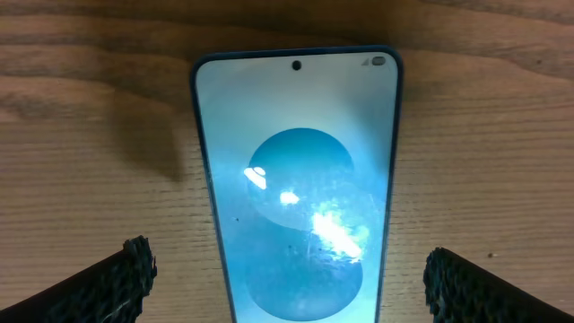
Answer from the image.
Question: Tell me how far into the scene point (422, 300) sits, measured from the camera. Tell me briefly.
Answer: The camera sees point (422, 300) at a depth of 15.8 cm.

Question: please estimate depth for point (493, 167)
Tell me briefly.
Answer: Point (493, 167) appears at a camera distance of 13.0 cm.

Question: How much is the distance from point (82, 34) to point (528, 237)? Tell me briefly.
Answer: Point (82, 34) and point (528, 237) sit about 21.5 cm from each other.

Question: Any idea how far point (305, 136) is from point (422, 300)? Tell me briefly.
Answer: The real-world distance between point (305, 136) and point (422, 300) is approximately 11.8 cm.

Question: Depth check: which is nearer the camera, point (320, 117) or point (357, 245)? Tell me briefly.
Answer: Of point (357, 245) and point (320, 117), the one nearer the lens is point (320, 117).

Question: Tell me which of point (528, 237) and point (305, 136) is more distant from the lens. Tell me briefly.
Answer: Comparing point (528, 237) with point (305, 136), the object at greater depth is point (528, 237).

